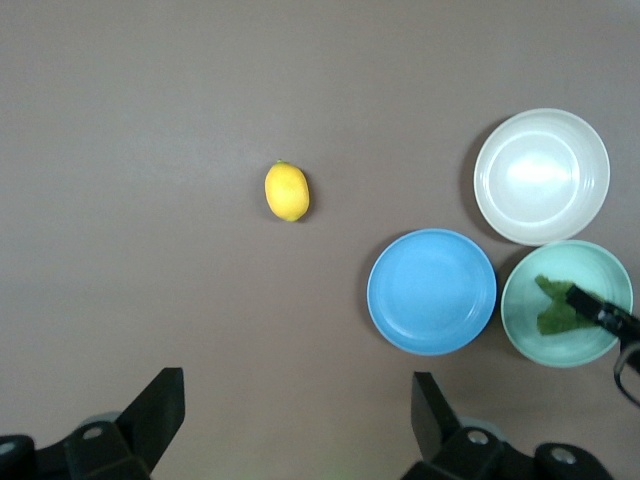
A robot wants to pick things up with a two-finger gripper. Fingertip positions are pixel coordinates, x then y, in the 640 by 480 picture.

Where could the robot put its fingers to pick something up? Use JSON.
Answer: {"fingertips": [[262, 196], [314, 186]]}

